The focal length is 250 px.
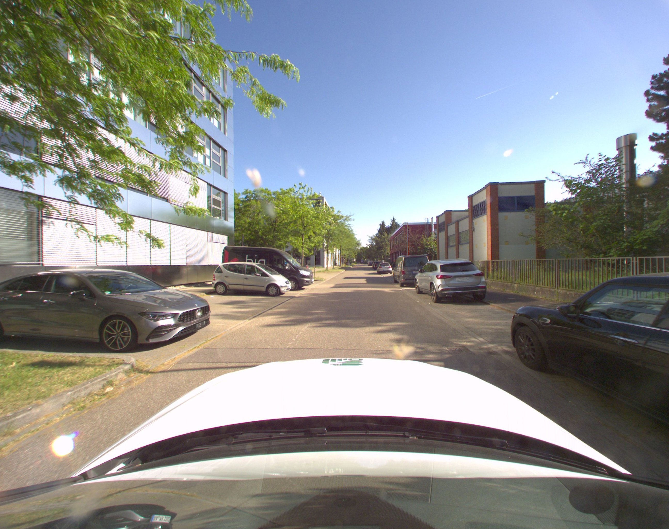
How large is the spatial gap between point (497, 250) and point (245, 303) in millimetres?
15108

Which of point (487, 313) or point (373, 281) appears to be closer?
point (487, 313)

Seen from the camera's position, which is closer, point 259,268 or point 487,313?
point 487,313

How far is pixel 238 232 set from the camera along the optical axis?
124ft

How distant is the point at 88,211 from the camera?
950 cm

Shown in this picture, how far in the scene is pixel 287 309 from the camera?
27.1 feet

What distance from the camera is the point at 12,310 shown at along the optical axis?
186 inches

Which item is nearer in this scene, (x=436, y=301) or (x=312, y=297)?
(x=436, y=301)

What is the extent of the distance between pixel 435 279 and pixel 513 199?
1095 centimetres

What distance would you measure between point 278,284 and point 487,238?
13.8m

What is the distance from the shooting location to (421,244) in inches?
1844

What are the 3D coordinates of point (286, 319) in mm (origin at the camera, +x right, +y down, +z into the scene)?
(-1458, 1527, 6917)

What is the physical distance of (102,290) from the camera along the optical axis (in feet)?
19.0

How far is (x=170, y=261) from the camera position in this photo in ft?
44.3

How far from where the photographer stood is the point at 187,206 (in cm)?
576

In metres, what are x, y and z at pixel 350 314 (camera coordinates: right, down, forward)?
(0.31, 1.48, 7.22)

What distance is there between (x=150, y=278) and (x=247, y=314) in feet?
8.60

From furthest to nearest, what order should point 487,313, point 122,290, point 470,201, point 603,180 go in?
1. point 470,201
2. point 603,180
3. point 487,313
4. point 122,290

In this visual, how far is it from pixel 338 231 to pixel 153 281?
30.8m

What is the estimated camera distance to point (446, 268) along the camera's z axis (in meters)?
9.13

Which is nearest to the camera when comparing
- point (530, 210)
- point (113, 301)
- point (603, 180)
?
point (113, 301)

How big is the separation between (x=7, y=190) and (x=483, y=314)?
47.2ft

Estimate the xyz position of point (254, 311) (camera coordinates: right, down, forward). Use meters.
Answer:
(-2.77, 1.56, 8.19)
